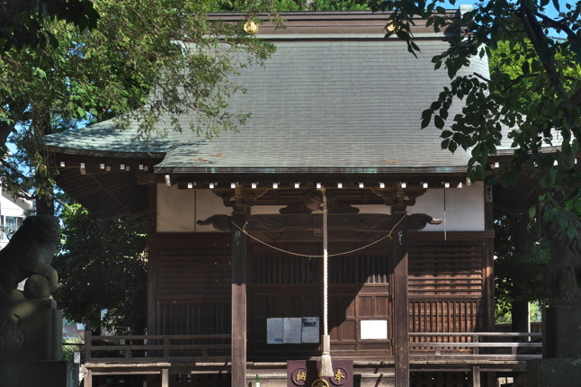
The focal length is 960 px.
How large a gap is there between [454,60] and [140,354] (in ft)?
53.5

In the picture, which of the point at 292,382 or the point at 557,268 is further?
the point at 292,382

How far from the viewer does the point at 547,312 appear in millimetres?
7462

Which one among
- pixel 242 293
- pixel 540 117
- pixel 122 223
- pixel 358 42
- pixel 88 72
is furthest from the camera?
pixel 122 223

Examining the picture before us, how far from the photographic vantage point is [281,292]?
57.9 ft

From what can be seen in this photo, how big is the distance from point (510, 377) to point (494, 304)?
269cm

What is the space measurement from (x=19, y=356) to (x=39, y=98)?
18.7 feet

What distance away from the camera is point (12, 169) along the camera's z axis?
2141 cm

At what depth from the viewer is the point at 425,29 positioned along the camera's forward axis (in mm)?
20527

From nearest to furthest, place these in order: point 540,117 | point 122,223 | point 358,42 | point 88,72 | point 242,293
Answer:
point 540,117 → point 88,72 → point 242,293 → point 358,42 → point 122,223

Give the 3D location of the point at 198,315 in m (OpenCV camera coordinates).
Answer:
(-1.68, 2.23, 17.62)

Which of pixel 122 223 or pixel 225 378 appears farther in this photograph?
pixel 122 223

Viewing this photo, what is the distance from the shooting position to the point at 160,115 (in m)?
18.1

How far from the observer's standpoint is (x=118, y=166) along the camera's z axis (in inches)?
649

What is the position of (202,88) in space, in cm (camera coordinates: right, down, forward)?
(-141, -169, 1558)

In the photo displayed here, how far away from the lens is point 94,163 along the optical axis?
16.3 meters

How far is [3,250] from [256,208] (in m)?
9.49

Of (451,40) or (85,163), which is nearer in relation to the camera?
(451,40)

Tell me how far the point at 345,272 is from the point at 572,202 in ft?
36.1

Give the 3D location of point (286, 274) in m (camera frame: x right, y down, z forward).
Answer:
(-0.07, 1.50, 17.74)

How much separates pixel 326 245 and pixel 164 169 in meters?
2.89

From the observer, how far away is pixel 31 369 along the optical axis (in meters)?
7.63

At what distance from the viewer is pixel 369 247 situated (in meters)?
17.3
